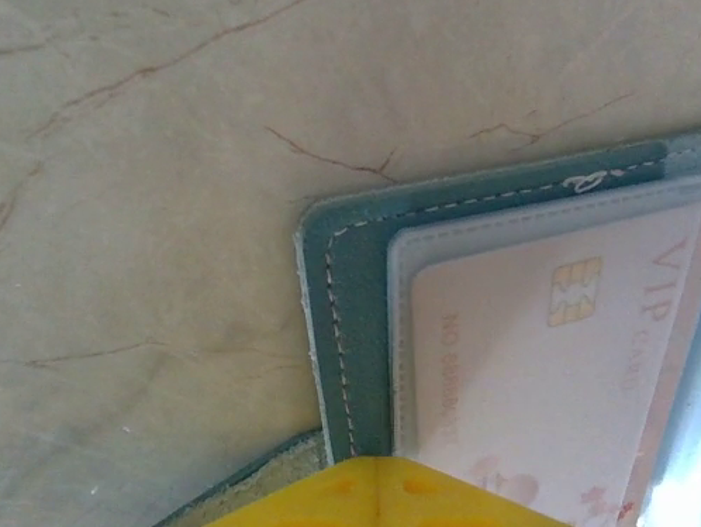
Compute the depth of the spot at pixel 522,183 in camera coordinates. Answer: 0.078m.
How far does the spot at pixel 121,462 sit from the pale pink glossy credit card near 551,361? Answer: 0.071m.
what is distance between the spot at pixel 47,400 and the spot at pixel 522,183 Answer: 0.072m.
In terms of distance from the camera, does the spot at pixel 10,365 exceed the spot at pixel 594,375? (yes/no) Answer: No.
